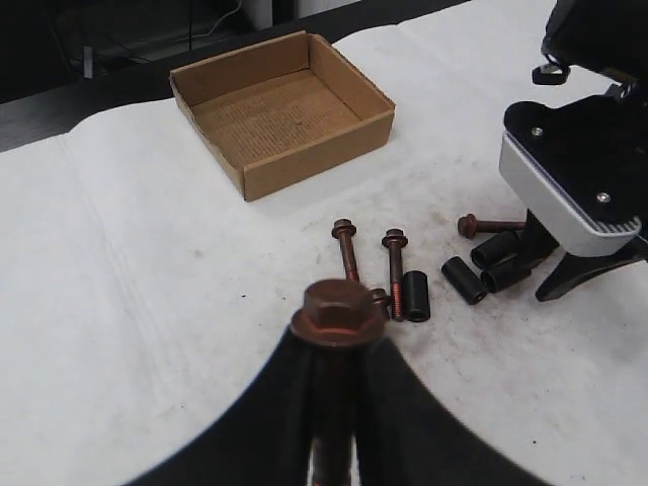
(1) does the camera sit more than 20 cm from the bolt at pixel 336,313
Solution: no
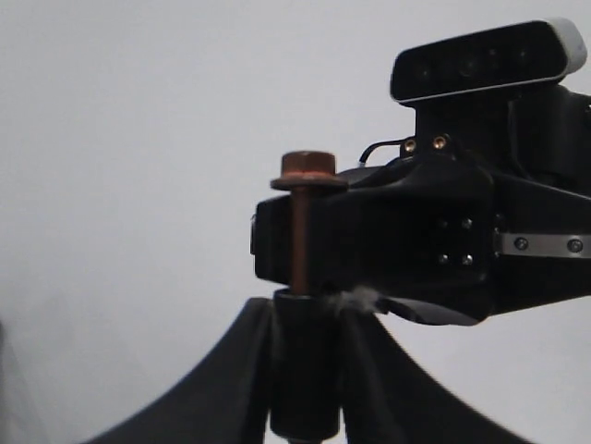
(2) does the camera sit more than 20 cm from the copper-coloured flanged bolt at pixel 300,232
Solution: no
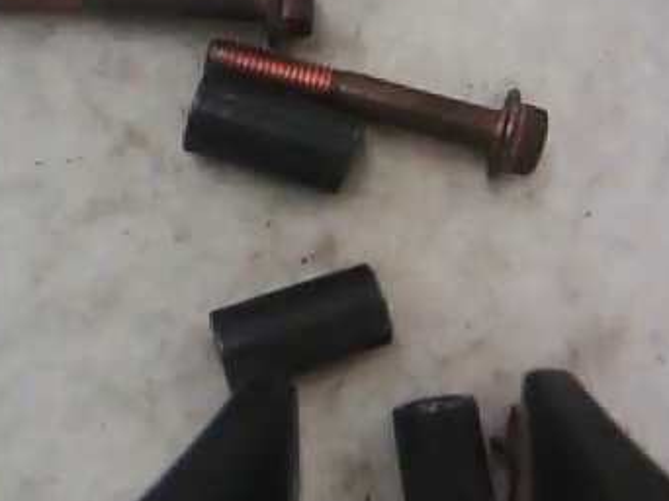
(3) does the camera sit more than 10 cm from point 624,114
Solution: yes
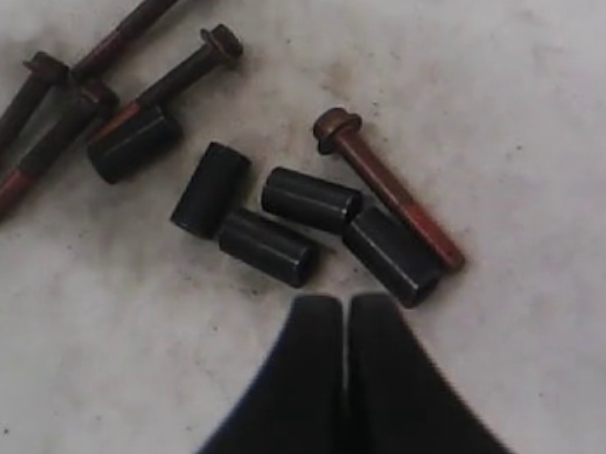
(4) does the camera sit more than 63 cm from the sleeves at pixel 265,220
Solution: no
